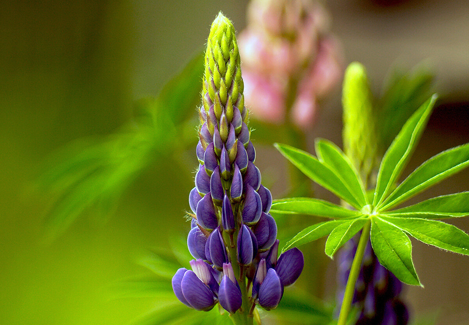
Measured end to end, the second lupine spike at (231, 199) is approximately 4 inches.
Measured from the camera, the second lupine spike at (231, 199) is 9 inches away.
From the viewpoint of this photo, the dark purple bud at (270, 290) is 9 inches away.
